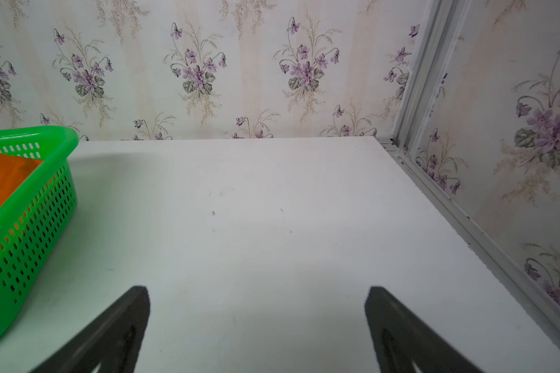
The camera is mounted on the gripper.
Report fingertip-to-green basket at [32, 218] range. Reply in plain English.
approx 0.249m
